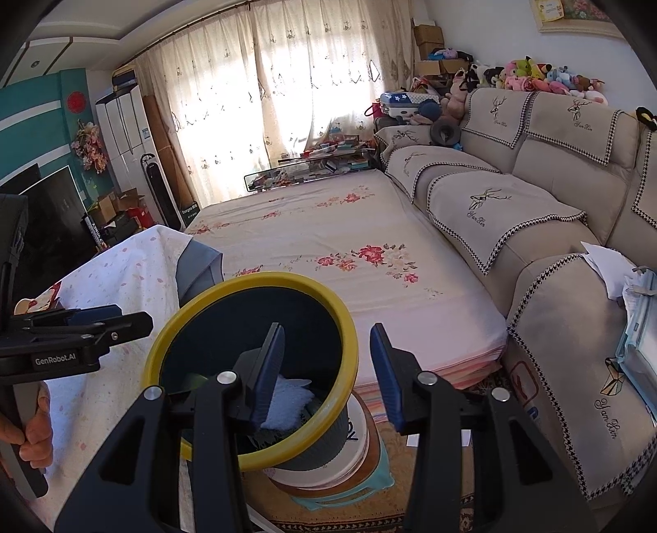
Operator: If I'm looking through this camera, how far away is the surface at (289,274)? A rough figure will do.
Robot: 30 centimetres or so.
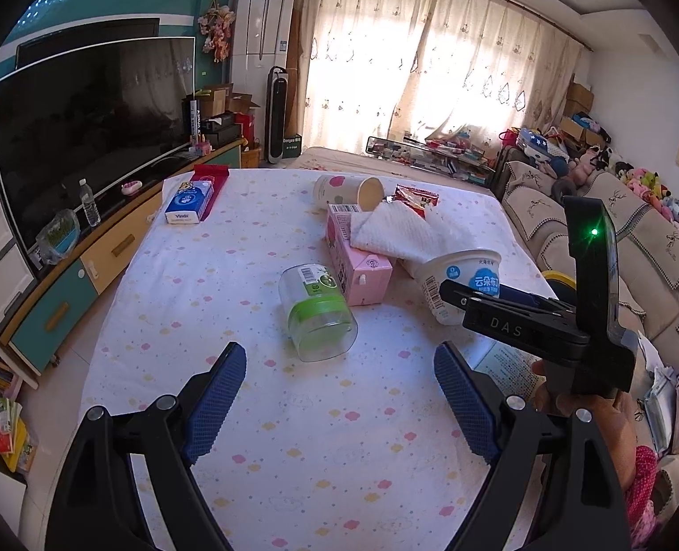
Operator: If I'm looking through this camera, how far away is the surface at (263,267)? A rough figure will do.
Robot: 30 centimetres or so.
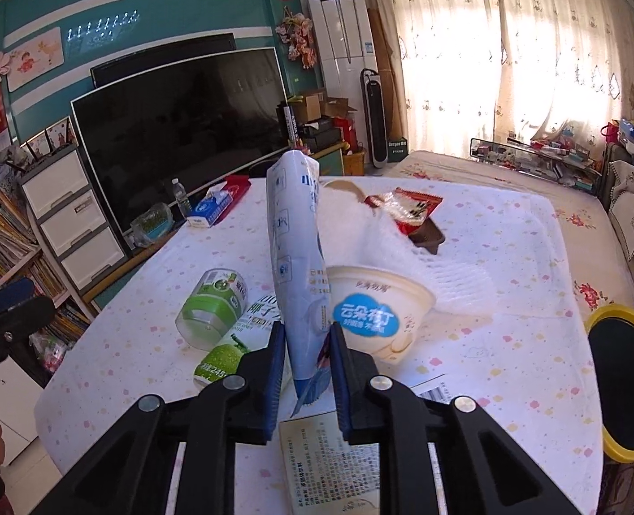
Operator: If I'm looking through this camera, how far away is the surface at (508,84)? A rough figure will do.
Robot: 168 centimetres or so.
